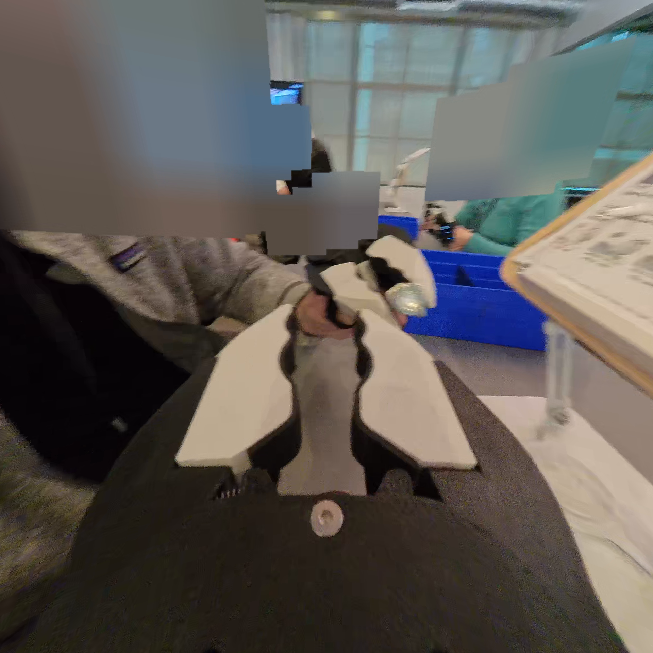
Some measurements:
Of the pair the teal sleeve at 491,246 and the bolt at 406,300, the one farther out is the teal sleeve.
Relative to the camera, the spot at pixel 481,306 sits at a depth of 42.4 centimeters.
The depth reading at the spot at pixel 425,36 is 381.7 centimeters.
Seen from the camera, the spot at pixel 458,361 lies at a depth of 42.0 centimeters.
